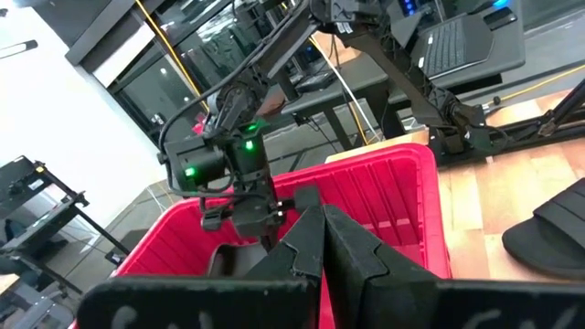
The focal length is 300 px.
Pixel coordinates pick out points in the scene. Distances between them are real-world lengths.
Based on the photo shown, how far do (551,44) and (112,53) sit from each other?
4.88 meters

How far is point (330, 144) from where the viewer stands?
10.020 ft

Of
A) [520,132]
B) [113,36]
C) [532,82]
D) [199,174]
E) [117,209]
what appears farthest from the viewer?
[117,209]

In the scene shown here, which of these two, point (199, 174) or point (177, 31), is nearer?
point (199, 174)

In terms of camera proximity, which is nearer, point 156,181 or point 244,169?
point 244,169

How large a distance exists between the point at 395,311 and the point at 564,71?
9.593 ft

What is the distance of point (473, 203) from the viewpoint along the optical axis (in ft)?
1.82

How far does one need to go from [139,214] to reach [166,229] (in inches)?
156.31

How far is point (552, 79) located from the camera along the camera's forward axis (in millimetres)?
2129

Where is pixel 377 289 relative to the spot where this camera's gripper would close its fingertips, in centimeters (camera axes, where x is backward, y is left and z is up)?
(5.6, -0.5, -0.3)

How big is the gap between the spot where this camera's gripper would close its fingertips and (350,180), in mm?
399

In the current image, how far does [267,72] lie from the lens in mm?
431

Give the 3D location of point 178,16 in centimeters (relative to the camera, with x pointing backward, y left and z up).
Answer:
(-376.1, 149.4, 192.8)

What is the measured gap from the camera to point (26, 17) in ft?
12.54

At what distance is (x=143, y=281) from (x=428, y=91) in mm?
628

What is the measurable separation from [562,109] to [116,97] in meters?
5.21

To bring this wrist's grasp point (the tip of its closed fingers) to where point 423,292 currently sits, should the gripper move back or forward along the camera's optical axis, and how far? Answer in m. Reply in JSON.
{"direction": "back", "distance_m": 0.072}

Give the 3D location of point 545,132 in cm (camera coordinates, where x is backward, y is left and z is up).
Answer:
(-56.4, -48.3, 6.8)

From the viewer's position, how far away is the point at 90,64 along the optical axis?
13.420 ft

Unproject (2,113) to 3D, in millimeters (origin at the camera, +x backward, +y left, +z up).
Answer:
(-3605, 3604, 658)

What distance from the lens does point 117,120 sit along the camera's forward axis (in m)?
4.55

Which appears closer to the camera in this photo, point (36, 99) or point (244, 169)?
point (244, 169)

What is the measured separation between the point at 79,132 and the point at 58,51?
1142mm

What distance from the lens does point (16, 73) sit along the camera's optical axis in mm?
3731

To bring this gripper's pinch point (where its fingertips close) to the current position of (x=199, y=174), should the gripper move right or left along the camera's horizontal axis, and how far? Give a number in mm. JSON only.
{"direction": "left", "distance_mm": 138}

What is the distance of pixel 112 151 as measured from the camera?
14.633 feet

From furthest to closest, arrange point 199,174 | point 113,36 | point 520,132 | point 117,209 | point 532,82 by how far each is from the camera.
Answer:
point 117,209, point 113,36, point 532,82, point 520,132, point 199,174
